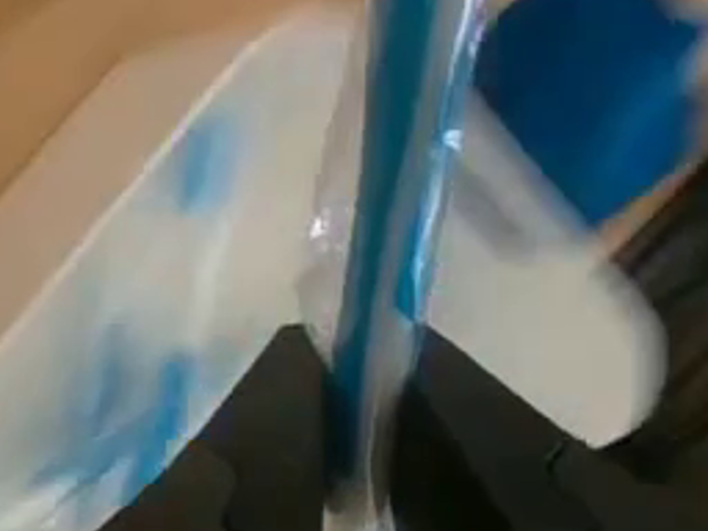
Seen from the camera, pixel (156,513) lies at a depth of 6 cm.
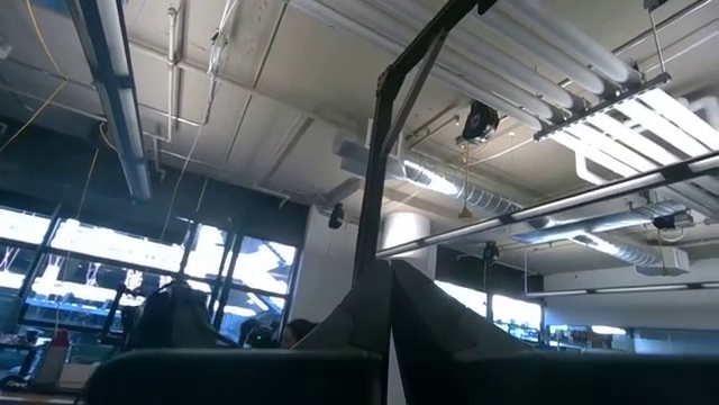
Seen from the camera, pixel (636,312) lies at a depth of 465 cm.
